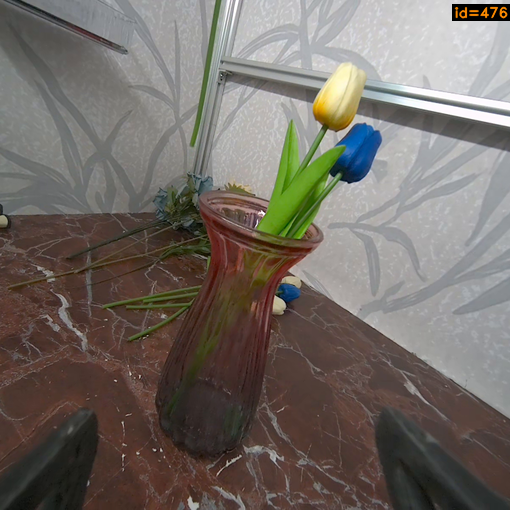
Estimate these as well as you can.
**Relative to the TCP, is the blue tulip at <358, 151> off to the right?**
Yep

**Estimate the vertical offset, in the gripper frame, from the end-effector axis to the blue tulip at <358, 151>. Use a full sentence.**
In end-effector coordinates, the vertical delta from the gripper's pointing axis to the blue tulip at <358, 151> is 5.6 centimetres up.

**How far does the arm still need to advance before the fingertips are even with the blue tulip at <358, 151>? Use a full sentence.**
The gripper's remaining advance to be level with the blue tulip at <358, 151> is 17.2 centimetres.

